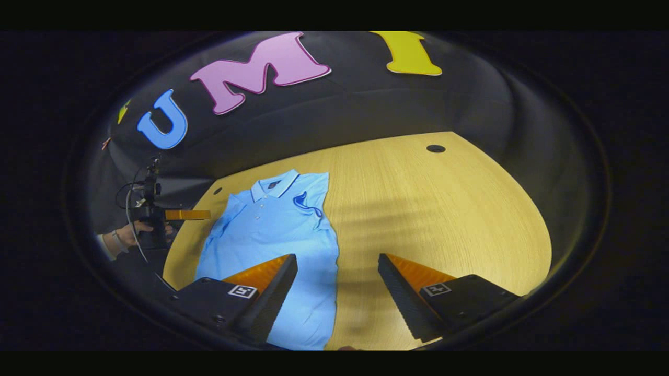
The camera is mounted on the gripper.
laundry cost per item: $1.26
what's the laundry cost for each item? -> it costs $1.26 per item.
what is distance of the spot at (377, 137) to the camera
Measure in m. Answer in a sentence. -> Measured from the camera, the spot at (377, 137) is 0.522 m away.
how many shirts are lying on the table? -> there is one shirt on the table.
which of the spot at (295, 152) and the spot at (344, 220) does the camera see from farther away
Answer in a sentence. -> Out of the spot at (295, 152) and the spot at (344, 220), the one further from the camera is the spot at (295, 152).
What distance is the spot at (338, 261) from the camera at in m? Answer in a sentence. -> From the lens, the spot at (338, 261) is about 0.250 m away.
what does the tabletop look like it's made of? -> light wood or wood laminate
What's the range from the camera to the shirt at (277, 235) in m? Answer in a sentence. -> The estimated depth of the shirt at (277, 235) from the camera is 0.321 m.
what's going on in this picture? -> a fisheye view shows a gripper's two jaws over a light blue shirt laid on a table, with another gripper held at the left and big colorful letters on a dark backdrop.
